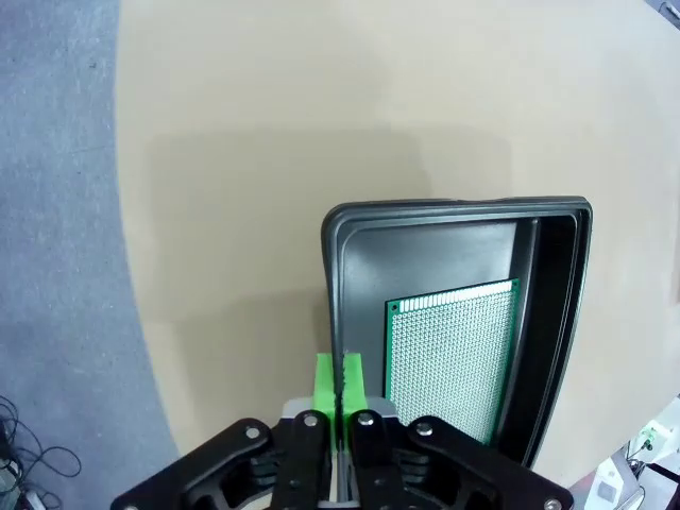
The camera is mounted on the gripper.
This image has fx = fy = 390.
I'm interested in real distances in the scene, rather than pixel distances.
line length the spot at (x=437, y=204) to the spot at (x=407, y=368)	3 inches
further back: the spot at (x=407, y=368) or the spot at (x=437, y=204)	The spot at (x=407, y=368)
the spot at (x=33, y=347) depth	35 inches
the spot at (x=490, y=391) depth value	7 inches
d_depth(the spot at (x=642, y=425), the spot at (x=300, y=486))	13 inches
